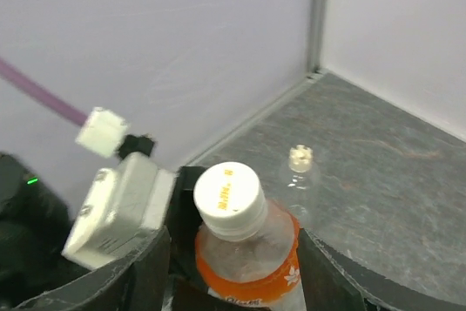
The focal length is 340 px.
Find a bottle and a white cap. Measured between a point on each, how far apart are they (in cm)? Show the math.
Bottle: at (300, 172), depth: about 51.5 cm
White cap: at (230, 200), depth: about 14.5 cm
Offset in the image plane: about 10.2 cm
Depth offset = 51.5 - 14.5 = 37.0 cm
Total distance = sqrt(offset in the image plane^2 + depth offset^2) = sqrt(10.2^2 + 37.0^2) = 38.4 cm
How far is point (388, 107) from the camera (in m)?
0.795
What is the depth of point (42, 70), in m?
0.490
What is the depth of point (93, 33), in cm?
50.9
